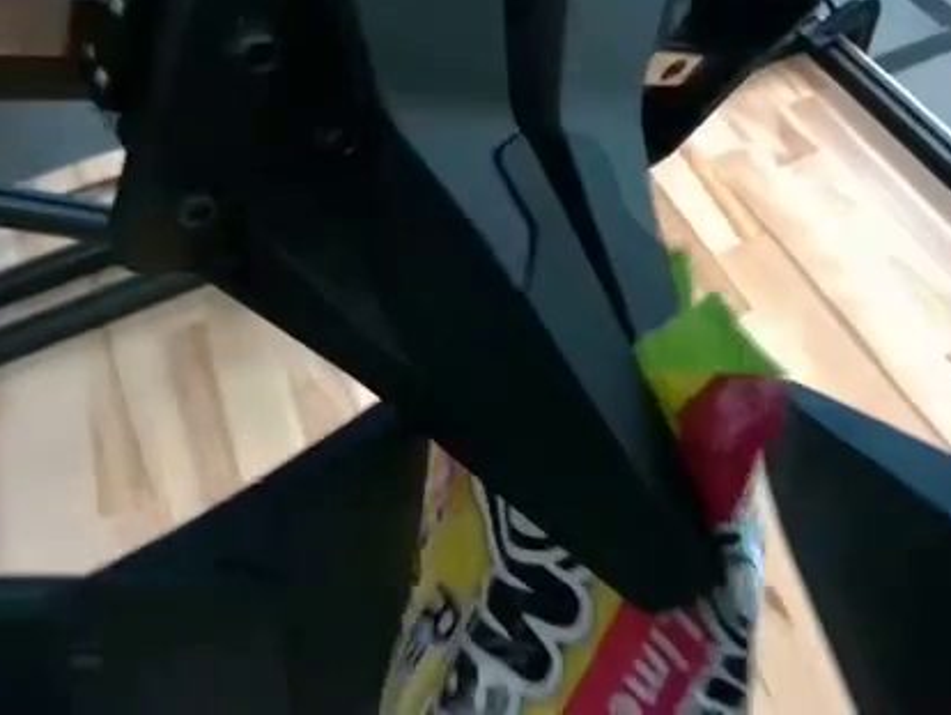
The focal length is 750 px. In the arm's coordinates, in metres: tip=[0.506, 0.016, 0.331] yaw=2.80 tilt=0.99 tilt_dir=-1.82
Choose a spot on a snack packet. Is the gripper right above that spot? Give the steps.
Snack packet: at (591, 624)
Going straight down, the gripper lands at: (613, 424)
Error right in the picture ≈ -0.004 m
Error up in the picture ≈ -0.028 m
Picture right, in the arm's axes = (cos(yaw), sin(yaw)) = (cos(2.80), sin(2.80)) = (-0.942, 0.335)
Picture up, in the arm's axes = (-sin(yaw), cos(yaw)) = (-0.335, -0.942)
Move = error right × picture right + error up × picture up = -0.004 × (-0.942, 0.335) + (-0.028) × (-0.335, -0.942) = (0.013, 0.025) m
Target = tip + move = (0.506, 0.016) + (0.013, 0.025) = (0.519, 0.041) m
Distance to move = √(0.013² + 0.025²) = 0.028 m
Lined up (within 0.02 m)? 0.028 ≥ 0.02, so no
